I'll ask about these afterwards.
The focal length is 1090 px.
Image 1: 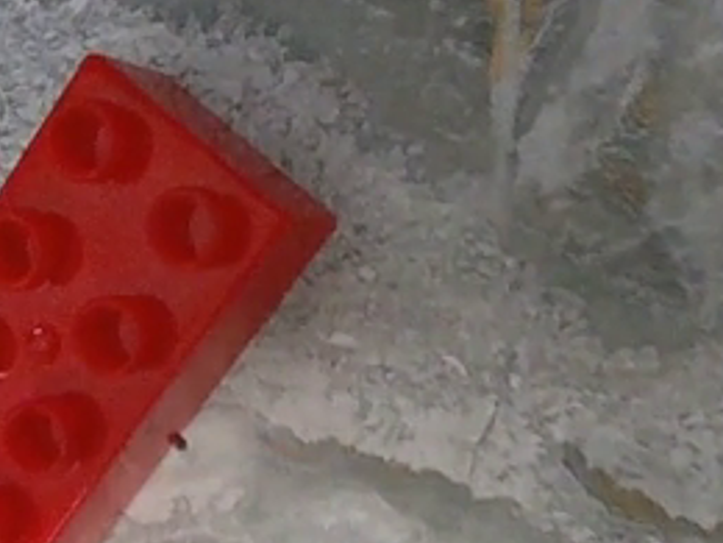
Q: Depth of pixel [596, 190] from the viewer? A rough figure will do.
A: Looks like 13 cm.
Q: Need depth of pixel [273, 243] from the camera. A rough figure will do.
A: It's about 13 cm away.
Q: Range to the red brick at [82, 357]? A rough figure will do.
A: 13 cm, roughly.
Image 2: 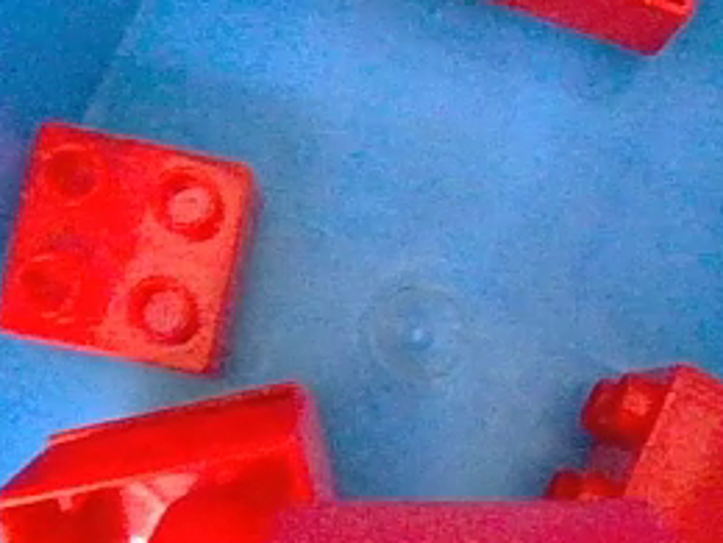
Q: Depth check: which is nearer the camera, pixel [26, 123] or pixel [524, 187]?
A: Pixel [26, 123], it seems.
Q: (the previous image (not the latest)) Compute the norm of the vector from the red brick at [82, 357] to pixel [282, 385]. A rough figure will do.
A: Best guess: 3 cm.
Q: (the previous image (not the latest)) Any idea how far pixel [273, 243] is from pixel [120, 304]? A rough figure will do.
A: 2 cm or so.
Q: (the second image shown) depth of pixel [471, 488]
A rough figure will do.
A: Its depth is about 18 cm.
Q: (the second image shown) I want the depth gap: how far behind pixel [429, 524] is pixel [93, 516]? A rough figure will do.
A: Estimated 4 cm.
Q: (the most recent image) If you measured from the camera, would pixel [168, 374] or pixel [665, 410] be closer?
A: Pixel [665, 410] is in front.
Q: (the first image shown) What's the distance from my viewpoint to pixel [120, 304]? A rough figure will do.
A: Roughly 13 cm from the viewpoint.
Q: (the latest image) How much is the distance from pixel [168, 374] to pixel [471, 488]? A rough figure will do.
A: They're about 5 cm apart.
